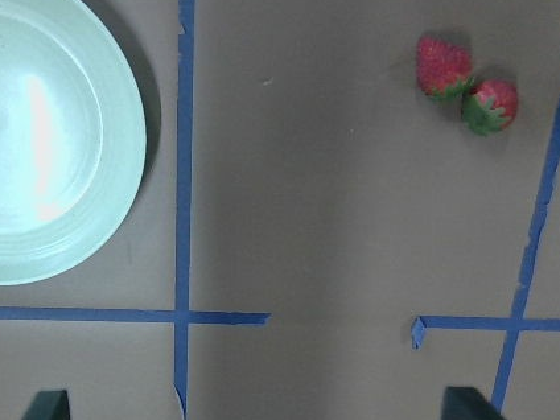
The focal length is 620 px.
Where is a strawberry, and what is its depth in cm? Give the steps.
Position in the image: (444, 64)
Opposite edges: (445, 41), (445, 99)
Size in pixels = 99 − 41 = 58 px
Actual size ≈ 3.4 cm
Distance from the camera = focal length × actual size / size in pixels = 620 × 3.4 / 58 = 36.3 cm
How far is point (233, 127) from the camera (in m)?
0.394
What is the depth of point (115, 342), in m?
0.450
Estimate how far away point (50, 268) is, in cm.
40.7
